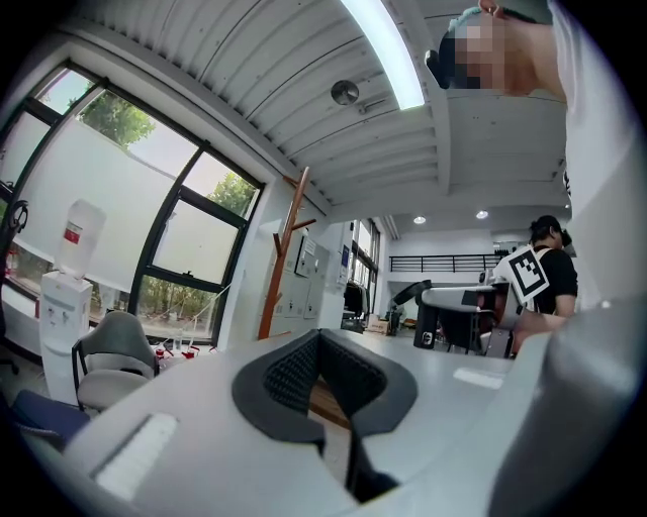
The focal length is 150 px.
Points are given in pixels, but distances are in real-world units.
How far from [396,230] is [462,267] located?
3.65m

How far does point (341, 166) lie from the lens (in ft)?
6.39

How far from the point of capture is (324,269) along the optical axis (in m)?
1.98

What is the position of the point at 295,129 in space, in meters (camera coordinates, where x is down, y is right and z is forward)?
(-1.497, -0.316, 1.481)

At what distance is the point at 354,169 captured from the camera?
1.97 m

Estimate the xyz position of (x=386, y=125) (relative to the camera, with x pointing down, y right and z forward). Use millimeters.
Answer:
(-1389, 680, 1251)

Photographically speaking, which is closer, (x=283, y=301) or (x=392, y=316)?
(x=283, y=301)

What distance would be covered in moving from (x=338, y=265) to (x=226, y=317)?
2128mm

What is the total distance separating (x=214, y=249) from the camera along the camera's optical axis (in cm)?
153.5

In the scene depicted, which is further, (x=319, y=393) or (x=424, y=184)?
(x=424, y=184)

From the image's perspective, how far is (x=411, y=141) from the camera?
135.6cm

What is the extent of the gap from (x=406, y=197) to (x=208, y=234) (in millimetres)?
2698

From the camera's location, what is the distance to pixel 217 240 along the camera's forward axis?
156.1 centimetres

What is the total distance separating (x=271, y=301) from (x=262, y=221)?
1.50 meters

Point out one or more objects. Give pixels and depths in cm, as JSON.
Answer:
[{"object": "rack", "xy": [283, 250], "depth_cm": 51.0}]

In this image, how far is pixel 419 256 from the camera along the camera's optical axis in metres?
6.75

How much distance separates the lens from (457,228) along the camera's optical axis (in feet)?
19.05

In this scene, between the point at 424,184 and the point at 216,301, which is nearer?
the point at 216,301
